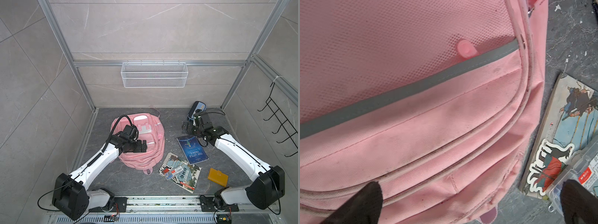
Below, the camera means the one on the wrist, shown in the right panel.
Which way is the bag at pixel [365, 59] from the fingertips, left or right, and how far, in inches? 3.0in left
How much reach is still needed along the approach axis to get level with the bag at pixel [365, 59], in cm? 7.0cm
